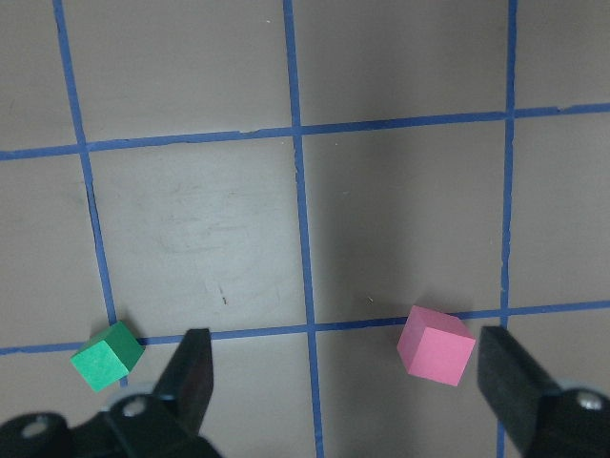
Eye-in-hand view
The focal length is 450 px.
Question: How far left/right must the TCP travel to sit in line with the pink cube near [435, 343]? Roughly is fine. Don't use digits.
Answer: Right by twelve centimetres

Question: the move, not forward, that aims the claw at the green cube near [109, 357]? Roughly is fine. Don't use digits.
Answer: Left by twenty-four centimetres, down by seventeen centimetres

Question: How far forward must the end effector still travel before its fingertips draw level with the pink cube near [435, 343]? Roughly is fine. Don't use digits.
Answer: Thirty-one centimetres

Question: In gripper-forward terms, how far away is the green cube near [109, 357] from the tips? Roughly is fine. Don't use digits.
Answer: Thirty centimetres

